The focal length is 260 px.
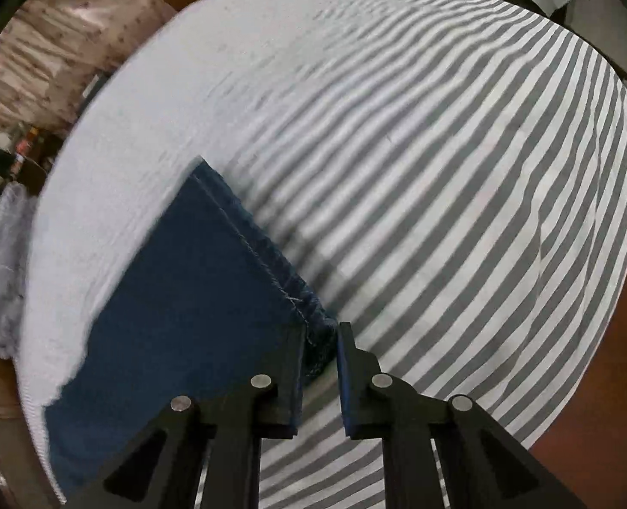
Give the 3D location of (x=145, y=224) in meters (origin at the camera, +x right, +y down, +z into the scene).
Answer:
(-0.169, -0.031, 0.227)

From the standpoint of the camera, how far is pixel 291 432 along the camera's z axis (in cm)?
6.0

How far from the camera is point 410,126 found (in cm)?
16.0

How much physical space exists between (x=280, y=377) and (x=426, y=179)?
0.446 ft

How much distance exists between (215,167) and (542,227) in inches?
9.78

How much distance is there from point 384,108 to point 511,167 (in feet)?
0.329

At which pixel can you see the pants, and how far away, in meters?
(185, 298), 0.168 meters

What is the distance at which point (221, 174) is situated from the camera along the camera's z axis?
0.204 meters

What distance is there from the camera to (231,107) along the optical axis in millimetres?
229

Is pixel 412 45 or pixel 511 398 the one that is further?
pixel 412 45

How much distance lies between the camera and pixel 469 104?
5.88 inches

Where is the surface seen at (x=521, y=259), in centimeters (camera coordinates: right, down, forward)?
(11.8, 0.2, 11.6)

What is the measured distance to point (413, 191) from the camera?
14.8 centimetres

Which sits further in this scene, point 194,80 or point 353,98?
point 194,80

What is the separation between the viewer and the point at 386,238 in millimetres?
147

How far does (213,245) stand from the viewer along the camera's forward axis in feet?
0.554

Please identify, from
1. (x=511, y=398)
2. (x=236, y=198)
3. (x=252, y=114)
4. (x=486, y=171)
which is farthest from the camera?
(x=252, y=114)

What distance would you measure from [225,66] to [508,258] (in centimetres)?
36.9
